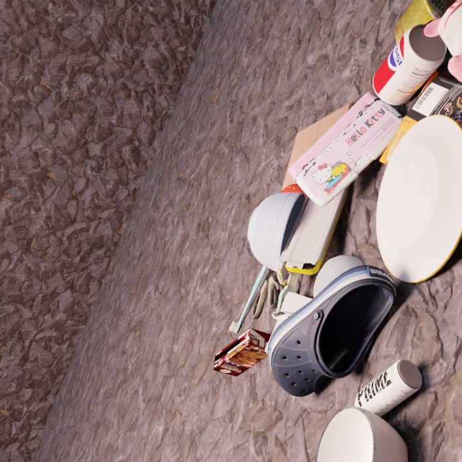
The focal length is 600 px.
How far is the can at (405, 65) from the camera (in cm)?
92.4
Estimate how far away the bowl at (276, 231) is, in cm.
106.2
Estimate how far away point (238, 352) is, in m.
1.099
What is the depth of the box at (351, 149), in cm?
101.0
